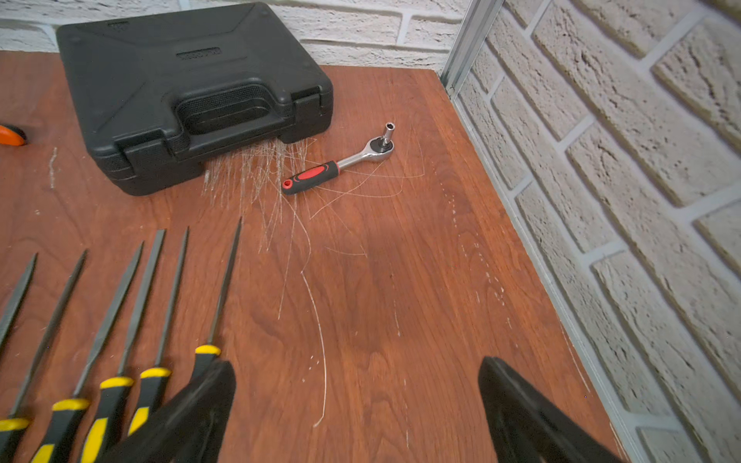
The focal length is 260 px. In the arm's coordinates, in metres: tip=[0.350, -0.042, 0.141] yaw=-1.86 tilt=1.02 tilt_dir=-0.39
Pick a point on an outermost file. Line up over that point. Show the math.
Outermost file: pixel (224, 280)
Going straight down, the gripper lands at: (336, 388)
Error right in the image ≈ -0.104 m
Error up in the image ≈ 0.076 m
Image right, in the arm's axes = (cos(yaw), sin(yaw)) = (cos(-1.86), sin(-1.86)) = (-0.285, -0.958)
Image up, in the arm's axes = (-sin(yaw), cos(yaw)) = (0.958, -0.285)
Move = error right × image right + error up × image up = -0.104 × (-0.285, -0.958) + 0.076 × (0.958, -0.285) = (0.102, 0.078) m
New position = tip + move = (0.350, -0.042) + (0.102, 0.078) = (0.452, 0.036) m
Length of the move = √(0.102² + 0.078²) = 0.128 m
Lined up already (within 0.02 m)? 0.128 ≥ 0.02, so no
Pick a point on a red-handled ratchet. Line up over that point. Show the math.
Red-handled ratchet: pixel (336, 164)
Going straight down, the gripper lands at: (336, 388)
Error right in the image ≈ -0.013 m
Error up in the image ≈ 0.209 m
Image right, in the arm's axes = (cos(yaw), sin(yaw)) = (cos(-1.86), sin(-1.86)) = (-0.285, -0.958)
Image up, in the arm's axes = (-sin(yaw), cos(yaw)) = (0.958, -0.285)
Move = error right × image right + error up × image up = -0.013 × (-0.285, -0.958) + 0.209 × (0.958, -0.285) = (0.204, -0.047) m
New position = tip + move = (0.350, -0.042) + (0.204, -0.047) = (0.554, -0.089) m
Length of the move = √(0.204² + (-0.047)²) = 0.209 m
Lined up already (within 0.02 m)? 0.209 ≥ 0.02, so no
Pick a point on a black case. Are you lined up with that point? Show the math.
Black case: pixel (188, 91)
Going straight down, the gripper lands at: (336, 388)
Error right in the image ≈ -0.163 m
Error up in the image ≈ 0.230 m
Image right, in the arm's axes = (cos(yaw), sin(yaw)) = (cos(-1.86), sin(-1.86)) = (-0.285, -0.958)
Image up, in the arm's axes = (-sin(yaw), cos(yaw)) = (0.958, -0.285)
Move = error right × image right + error up × image up = -0.163 × (-0.285, -0.958) + 0.230 × (0.958, -0.285) = (0.267, 0.091) m
New position = tip + move = (0.350, -0.042) + (0.267, 0.091) = (0.617, 0.049) m
Length of the move = √(0.267² + 0.091²) = 0.282 m
Lined up (within 0.02 m)? 0.282 ≥ 0.02, so no
